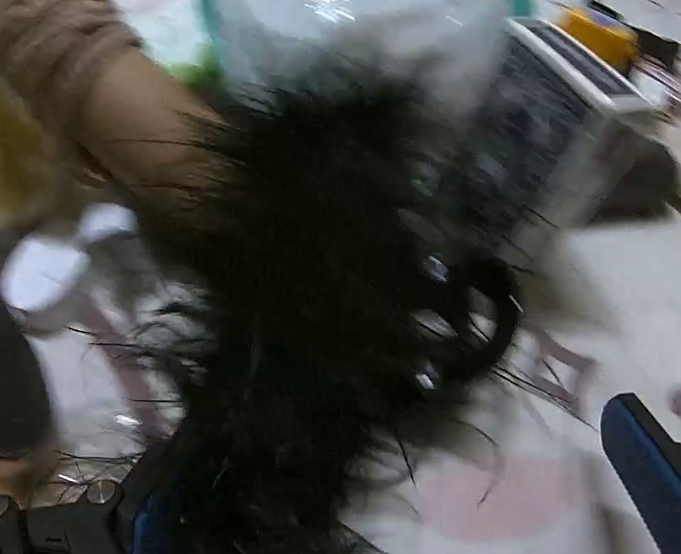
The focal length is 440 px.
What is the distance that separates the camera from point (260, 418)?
0.102m

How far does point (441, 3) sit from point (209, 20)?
10.0 cm

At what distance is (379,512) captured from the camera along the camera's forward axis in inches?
4.44

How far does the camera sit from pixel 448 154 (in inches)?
6.20

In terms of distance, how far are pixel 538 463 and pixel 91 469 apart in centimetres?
14.9

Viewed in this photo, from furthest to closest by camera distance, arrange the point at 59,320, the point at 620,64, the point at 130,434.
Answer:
1. the point at 620,64
2. the point at 59,320
3. the point at 130,434

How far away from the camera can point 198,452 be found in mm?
94

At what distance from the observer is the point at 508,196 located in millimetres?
133

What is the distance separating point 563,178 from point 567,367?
0.066 m

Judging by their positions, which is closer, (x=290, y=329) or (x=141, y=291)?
(x=290, y=329)

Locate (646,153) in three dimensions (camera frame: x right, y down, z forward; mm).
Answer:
(141, -59, 160)

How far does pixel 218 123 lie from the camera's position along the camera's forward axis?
0.443 feet

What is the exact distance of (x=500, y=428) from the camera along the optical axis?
124mm

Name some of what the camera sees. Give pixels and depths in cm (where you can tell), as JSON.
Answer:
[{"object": "teal-edged pouch", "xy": [350, 8], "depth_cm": 15.4}, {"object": "white-edged box", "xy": [555, 128], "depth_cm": 10.9}, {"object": "yellow toy", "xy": [598, 29], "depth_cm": 18.2}, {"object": "black feather tuft", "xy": [336, 298]}, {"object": "bunny-print rug", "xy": [669, 355], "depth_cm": 13.0}, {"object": "rope-wound post", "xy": [66, 50]}]

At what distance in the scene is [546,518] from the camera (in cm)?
10.5

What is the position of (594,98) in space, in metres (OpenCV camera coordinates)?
(0.066, -0.048, 0.094)

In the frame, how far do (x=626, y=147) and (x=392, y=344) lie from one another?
87 millimetres

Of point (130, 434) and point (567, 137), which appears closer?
point (567, 137)
